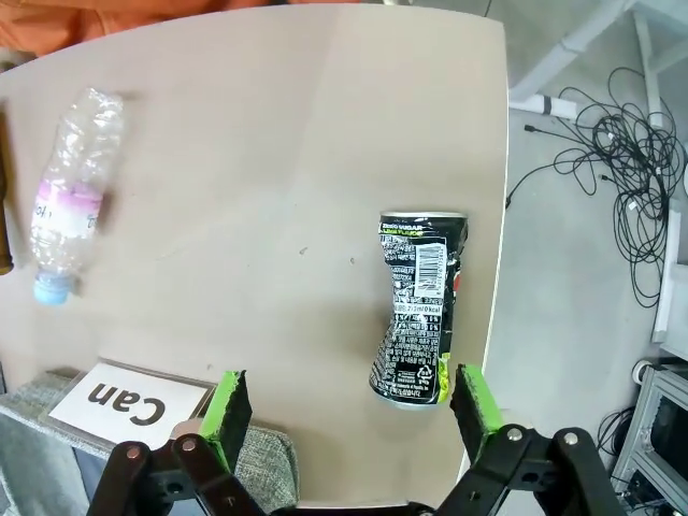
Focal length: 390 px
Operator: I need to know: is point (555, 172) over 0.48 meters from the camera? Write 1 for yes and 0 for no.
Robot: 1
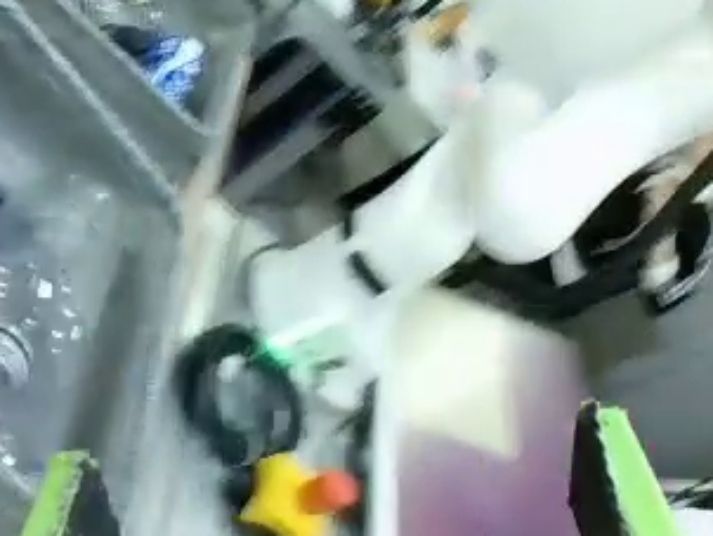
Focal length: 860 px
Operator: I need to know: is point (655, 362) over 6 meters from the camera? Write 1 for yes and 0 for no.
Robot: 0
